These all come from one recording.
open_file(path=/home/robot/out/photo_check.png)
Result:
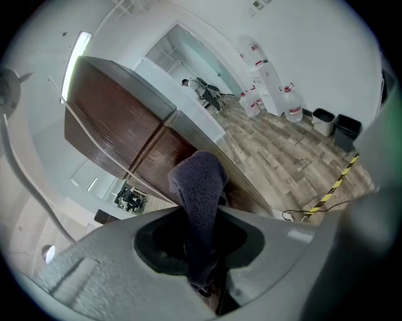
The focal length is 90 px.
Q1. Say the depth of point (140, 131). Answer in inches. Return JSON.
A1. {"answer_in": 3.8}

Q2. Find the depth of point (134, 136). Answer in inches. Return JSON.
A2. {"answer_in": 3.9}

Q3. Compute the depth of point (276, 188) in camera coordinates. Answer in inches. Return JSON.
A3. {"answer_in": 32.3}

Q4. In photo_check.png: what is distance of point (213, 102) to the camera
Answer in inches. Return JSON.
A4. {"answer_in": 116.1}

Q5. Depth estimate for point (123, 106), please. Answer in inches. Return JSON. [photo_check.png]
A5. {"answer_in": 3.1}

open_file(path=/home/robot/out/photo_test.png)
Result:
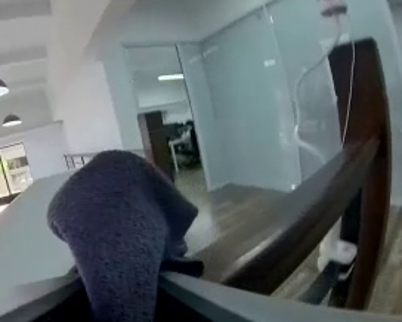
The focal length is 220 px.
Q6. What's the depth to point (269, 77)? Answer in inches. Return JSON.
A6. {"answer_in": 115.3}

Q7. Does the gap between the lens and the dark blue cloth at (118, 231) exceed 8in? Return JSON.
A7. {"answer": false}

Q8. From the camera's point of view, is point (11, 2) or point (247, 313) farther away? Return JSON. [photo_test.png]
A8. {"answer": "point (11, 2)"}

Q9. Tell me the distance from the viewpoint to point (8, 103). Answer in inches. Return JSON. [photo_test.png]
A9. {"answer_in": 158.7}

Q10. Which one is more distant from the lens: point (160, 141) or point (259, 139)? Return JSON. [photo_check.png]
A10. {"answer": "point (259, 139)"}

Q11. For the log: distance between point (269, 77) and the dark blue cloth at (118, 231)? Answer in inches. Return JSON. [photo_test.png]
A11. {"answer_in": 125.8}

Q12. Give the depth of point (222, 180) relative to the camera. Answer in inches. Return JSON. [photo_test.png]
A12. {"answer_in": 149.9}

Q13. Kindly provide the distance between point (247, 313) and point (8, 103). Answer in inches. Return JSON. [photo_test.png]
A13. {"answer_in": 247.6}

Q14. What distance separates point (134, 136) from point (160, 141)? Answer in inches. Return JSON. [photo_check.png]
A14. {"answer_in": 1.3}

